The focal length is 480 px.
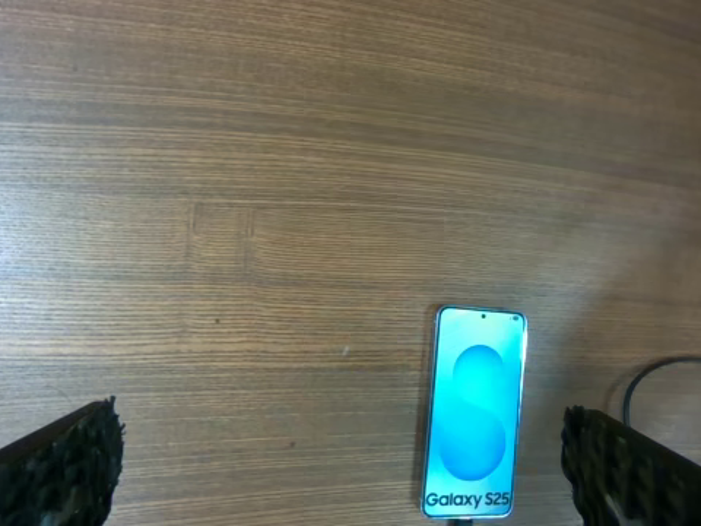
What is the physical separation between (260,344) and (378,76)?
20.2 cm

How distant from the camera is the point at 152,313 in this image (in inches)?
11.42

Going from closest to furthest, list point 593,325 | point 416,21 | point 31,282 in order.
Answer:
point 31,282 < point 416,21 < point 593,325

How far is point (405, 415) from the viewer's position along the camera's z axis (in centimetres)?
32.7

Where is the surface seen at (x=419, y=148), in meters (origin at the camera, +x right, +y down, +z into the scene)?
(0.050, -0.082, 0.340)

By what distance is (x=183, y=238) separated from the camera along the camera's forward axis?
0.30 metres

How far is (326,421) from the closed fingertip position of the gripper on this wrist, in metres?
0.23

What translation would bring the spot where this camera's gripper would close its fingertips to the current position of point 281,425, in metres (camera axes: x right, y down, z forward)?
(-0.044, 0.072, 0.211)

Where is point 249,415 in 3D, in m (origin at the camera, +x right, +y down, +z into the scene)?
(-0.065, 0.097, 0.302)

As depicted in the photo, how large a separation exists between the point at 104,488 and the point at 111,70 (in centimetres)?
27.8

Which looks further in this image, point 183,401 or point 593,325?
point 593,325

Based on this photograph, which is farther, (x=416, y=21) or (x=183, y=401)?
(x=416, y=21)

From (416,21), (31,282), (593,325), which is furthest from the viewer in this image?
(593,325)

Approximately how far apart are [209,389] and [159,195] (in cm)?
12.5

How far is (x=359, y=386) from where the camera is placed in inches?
12.61

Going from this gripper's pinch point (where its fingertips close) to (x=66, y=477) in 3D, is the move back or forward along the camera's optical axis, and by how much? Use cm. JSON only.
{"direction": "back", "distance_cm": 1.8}

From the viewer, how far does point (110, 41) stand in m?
0.29

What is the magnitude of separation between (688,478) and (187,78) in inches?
12.51

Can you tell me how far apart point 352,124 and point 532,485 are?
29.5 centimetres

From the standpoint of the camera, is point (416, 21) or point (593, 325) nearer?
point (416, 21)

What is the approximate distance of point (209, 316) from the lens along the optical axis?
0.30 m

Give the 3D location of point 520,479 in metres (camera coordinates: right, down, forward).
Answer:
(0.126, 0.161, 0.348)

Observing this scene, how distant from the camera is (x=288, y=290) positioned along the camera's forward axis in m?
0.31

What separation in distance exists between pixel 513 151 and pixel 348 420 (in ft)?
0.76

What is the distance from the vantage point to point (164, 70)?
299mm

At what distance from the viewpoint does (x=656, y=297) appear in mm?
387

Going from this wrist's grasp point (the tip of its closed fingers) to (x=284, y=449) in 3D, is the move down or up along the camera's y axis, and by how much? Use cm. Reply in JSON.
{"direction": "down", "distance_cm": 8.7}
